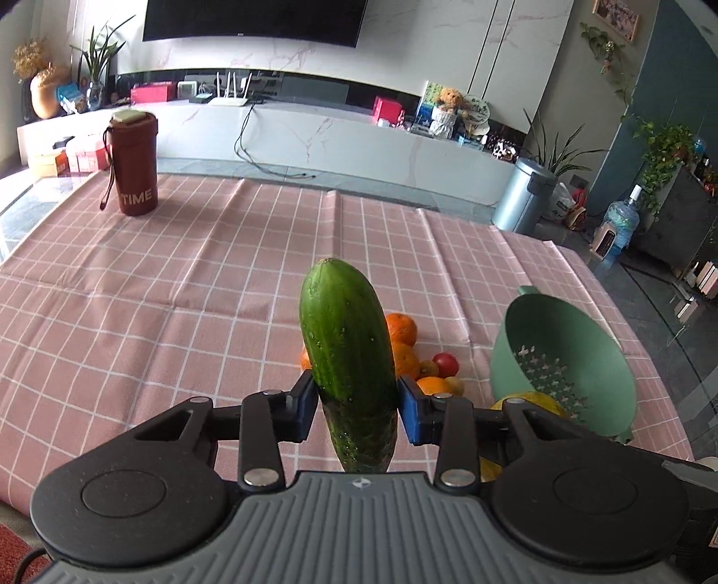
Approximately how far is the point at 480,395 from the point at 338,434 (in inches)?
9.87

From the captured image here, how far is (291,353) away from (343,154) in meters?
1.514

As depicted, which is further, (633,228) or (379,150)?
(633,228)

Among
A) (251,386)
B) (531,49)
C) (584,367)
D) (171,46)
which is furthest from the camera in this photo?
(531,49)

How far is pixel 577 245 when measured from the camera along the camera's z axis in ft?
6.110

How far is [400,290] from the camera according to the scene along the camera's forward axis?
0.432m

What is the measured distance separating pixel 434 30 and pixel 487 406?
1880 millimetres

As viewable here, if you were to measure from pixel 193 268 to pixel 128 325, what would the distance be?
11.4cm

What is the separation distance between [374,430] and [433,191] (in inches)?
71.84

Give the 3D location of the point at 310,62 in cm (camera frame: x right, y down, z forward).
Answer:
(-26.9, -127.2, 144.8)

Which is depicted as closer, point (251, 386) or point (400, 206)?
point (251, 386)

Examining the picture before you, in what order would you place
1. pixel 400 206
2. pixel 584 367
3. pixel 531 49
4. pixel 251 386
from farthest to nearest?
pixel 531 49
pixel 400 206
pixel 584 367
pixel 251 386

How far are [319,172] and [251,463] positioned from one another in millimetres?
1741

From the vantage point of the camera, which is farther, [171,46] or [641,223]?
[641,223]

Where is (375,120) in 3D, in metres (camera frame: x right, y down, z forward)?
(0.079, -0.963, 1.611)

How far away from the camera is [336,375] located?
0.116m

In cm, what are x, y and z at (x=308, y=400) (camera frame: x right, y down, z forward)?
(-1.9, 3.6, 11.7)

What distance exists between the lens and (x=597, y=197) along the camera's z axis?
6.769ft

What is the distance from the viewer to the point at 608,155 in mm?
1809

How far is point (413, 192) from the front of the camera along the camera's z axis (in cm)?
170.1

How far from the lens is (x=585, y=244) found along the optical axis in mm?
1921

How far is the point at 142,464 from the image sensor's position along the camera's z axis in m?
0.055

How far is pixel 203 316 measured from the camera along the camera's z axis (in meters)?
0.328
